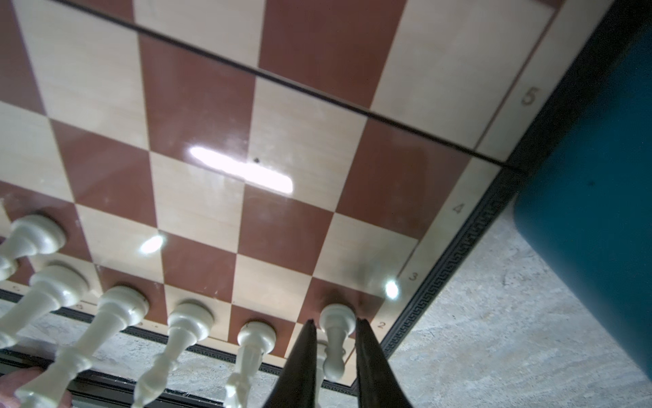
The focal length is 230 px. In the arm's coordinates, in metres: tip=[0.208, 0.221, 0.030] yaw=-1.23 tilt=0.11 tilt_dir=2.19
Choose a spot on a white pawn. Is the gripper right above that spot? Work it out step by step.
White pawn: at (333, 349)
Where the gripper would land: (332, 332)
Error right in the image ~ 0.001 m
Error up in the image ~ 0.000 m
Image right, in the arm's axes = (cos(yaw), sin(yaw)) = (cos(-1.23), sin(-1.23)) = (0.334, -0.942)
Image up, in the arm's axes = (-sin(yaw), cos(yaw)) = (0.942, 0.334)
Move = error right * image right + error up * image up = 0.001 * (0.334, -0.942) + 0.000 * (0.942, 0.334) = (0.000, -0.001) m
Goal = tip + move = (0.208, 0.221) + (0.000, -0.001) = (0.208, 0.220) m
Length of the move = sqrt(0.000**2 + (-0.001)**2) = 0.001 m
Lined up (within 0.02 m)? 0.001 < 0.02, so yes
